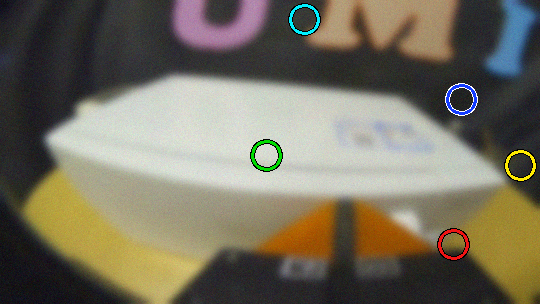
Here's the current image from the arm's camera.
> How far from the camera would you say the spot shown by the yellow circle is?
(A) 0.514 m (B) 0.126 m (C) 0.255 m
(A) 0.514 m
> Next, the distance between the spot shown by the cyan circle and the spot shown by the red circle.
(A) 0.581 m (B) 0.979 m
(A) 0.581 m
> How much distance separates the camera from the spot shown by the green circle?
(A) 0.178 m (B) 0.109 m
(A) 0.178 m
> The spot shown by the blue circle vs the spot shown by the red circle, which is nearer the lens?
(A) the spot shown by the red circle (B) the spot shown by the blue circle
(A) the spot shown by the red circle
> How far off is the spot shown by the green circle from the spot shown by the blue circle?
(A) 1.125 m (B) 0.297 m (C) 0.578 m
(C) 0.578 m
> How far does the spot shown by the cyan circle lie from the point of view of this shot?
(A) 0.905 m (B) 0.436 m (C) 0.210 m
(B) 0.436 m
